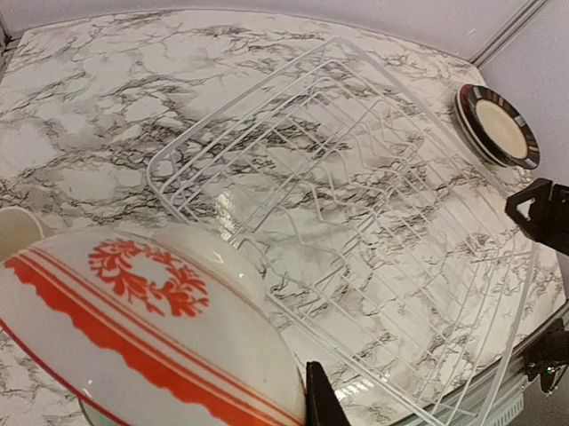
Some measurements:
The spot at (276, 320) has a depth from the camera of 0.311 meters.
Of the spot at (120, 335) and the spot at (312, 89), the camera is farther from the spot at (312, 89).
The spot at (454, 246) sits deeper in the scene than the spot at (110, 81), by 0.076 meters.
From where the picture was taken, the spot at (108, 35) is about 0.369 meters away.
The z-distance from the camera to the spot at (194, 217) is 0.322 meters.
